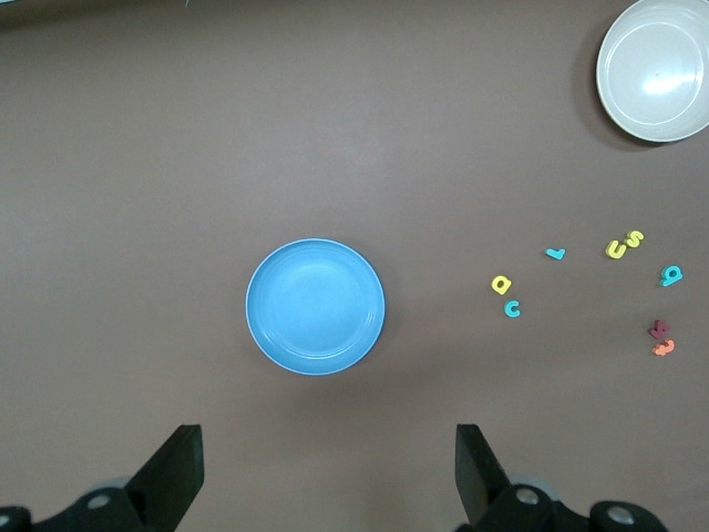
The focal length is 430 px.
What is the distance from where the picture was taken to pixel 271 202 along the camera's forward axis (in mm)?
619

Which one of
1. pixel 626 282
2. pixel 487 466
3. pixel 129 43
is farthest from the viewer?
pixel 626 282

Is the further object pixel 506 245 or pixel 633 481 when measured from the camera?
pixel 633 481

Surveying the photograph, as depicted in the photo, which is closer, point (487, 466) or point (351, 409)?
point (487, 466)

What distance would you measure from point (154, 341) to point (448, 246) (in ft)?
1.501

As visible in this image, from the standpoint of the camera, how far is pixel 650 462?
67.3cm

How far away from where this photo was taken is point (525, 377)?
65.4 cm

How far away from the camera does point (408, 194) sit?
622 mm

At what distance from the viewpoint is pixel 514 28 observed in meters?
0.599

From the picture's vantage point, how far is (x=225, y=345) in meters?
0.639

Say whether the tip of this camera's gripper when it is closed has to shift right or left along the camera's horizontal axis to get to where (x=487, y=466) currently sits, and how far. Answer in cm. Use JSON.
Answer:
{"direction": "right", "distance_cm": 4.7}

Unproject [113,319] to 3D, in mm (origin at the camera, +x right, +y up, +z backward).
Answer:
(-361, -72, -631)

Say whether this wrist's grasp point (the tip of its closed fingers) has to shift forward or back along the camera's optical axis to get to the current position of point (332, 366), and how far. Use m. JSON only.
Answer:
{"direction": "forward", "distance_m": 0.460}

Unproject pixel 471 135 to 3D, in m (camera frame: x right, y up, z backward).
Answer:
(0.163, 0.194, -0.614)

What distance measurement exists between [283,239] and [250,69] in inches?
9.54

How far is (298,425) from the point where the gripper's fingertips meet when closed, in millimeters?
525

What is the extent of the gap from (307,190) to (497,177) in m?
0.277

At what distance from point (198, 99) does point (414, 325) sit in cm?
44.8

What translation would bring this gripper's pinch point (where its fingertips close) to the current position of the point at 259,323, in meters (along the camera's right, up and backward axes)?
(-0.132, -0.013, -0.457)

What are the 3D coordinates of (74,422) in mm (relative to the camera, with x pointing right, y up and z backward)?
(-430, -231, -646)

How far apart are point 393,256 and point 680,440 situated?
54.0 centimetres

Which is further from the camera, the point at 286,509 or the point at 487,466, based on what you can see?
the point at 286,509

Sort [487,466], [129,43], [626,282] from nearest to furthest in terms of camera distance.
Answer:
[487,466] → [129,43] → [626,282]

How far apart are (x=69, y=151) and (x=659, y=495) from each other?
1038 millimetres

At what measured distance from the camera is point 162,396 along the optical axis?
645mm

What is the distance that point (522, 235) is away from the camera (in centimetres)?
63.2

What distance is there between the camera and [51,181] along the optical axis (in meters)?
0.608
